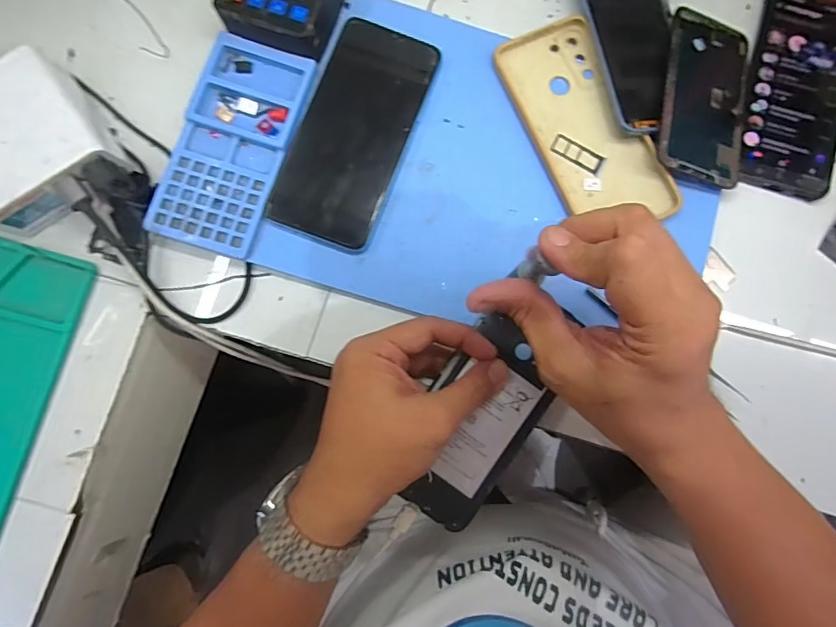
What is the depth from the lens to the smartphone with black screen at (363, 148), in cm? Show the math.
Edge pixels: (392, 30), (309, 236)
True span across the view ≈ 15.9 cm
Span in pixels = √((392 - 309)² + (236 - 30)²) = 222 px
Focal length ≈ 490 px
Depth = focal length · true span / span in pixels = 490 · 15.9 / 222 = 35.1 cm
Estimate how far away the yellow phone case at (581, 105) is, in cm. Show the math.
Edge pixels: (553, 22), (662, 219)
True span across the view ≈ 16.8 cm
Span in pixels = √((662 - 553)² + (219 - 22)²) = 225 px
Depth = focal length · true span / span in pixels = 490 · 16.8 / 225 = 36.6 cm
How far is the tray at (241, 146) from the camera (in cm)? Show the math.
Edge pixels: (269, 48), (192, 246)
True span across the view ≈ 14.9 cm
Span in pixels = √((269 - 192)² + (246 - 48)²) = 212 px
Depth = focal length · true span / span in pixels = 490 · 14.9 / 212 = 34.4 cm
